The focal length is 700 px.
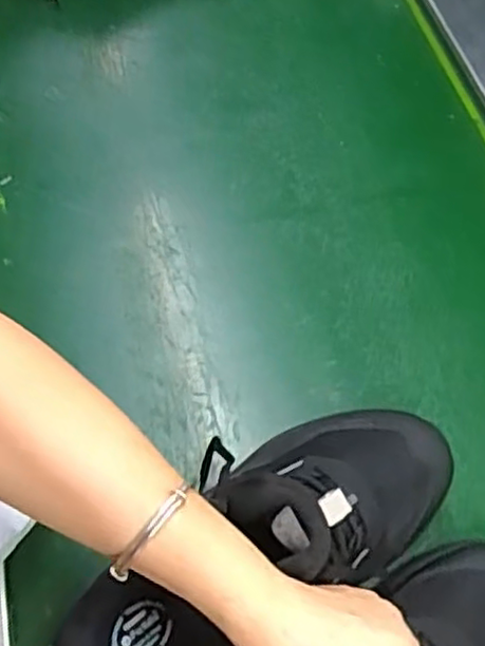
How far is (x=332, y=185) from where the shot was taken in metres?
0.73

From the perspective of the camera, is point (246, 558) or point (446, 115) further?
point (446, 115)

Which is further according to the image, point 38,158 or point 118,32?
point 118,32

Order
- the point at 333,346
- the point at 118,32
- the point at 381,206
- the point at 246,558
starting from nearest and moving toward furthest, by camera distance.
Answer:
the point at 246,558 < the point at 333,346 < the point at 381,206 < the point at 118,32

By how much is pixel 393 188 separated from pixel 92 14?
16.61 inches

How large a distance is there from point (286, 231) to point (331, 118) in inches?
6.35

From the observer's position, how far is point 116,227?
0.69 meters

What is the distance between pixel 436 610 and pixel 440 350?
0.24 m

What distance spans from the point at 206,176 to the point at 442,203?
25.3 cm

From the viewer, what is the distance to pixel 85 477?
1.193ft

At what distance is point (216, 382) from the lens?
629mm

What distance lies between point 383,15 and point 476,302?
40.4cm

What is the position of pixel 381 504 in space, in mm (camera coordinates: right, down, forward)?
(104, 133, 546)

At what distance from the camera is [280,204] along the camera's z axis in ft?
2.35

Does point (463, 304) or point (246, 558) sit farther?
point (463, 304)

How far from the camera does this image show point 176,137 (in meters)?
0.75

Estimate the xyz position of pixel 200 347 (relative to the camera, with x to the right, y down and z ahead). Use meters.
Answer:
(-0.039, 0.021, 0.642)

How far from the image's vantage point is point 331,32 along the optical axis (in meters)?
0.83

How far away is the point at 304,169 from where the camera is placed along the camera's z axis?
29.03 inches

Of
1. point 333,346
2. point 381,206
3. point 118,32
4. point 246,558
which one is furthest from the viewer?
point 118,32

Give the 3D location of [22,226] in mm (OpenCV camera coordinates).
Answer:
(-216, -96, 676)

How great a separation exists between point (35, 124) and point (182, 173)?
17.1 cm

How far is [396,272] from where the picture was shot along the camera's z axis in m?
0.69
